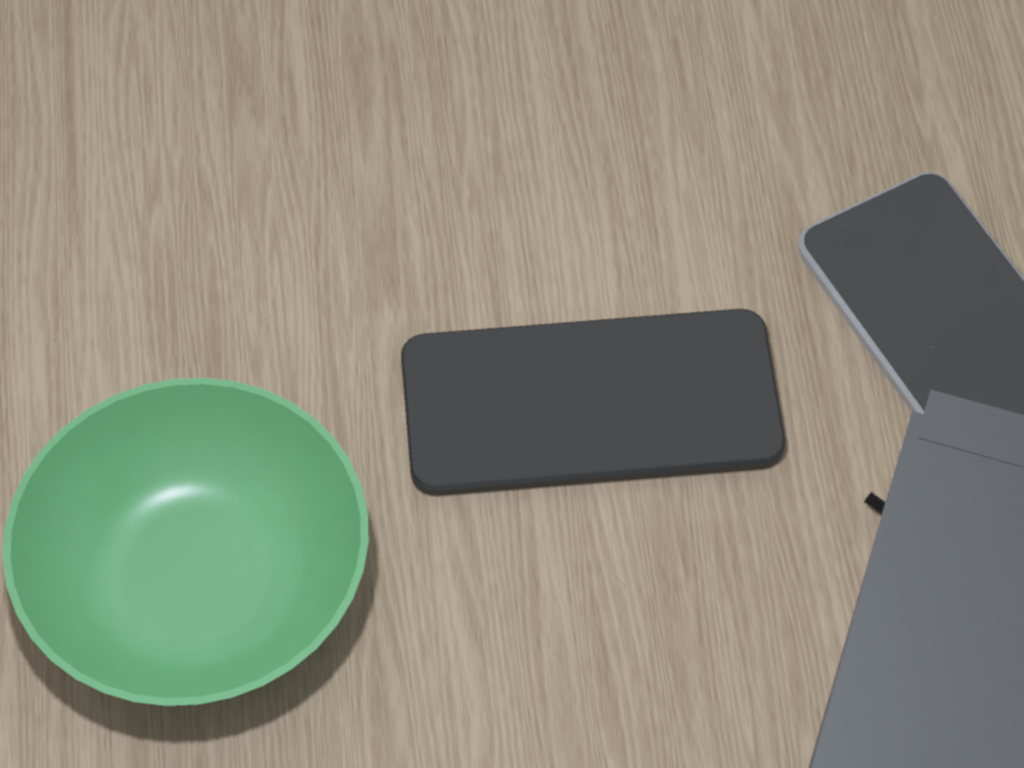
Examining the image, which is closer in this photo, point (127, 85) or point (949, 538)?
point (949, 538)

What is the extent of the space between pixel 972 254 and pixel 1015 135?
7.5 cm

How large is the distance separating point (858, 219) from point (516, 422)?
0.18m

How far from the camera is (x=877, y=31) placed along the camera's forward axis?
115.0cm

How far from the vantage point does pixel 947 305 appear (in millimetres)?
1065

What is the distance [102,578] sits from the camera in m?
1.00

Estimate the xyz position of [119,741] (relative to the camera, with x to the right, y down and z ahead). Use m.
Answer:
(-0.155, 0.141, 0.974)

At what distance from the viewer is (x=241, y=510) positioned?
1.02 metres

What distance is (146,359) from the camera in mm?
1061

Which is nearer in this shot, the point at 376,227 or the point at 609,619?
the point at 609,619

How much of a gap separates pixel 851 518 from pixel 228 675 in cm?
26.4

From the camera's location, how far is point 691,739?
975 mm

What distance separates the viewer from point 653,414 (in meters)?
1.04

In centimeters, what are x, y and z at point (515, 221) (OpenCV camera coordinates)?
(0.2, -7.2, 109.6)

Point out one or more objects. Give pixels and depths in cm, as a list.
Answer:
- phone [925,292]: 106.9 cm

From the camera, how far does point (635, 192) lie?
1104mm

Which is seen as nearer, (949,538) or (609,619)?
(949,538)

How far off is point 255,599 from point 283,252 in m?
0.17
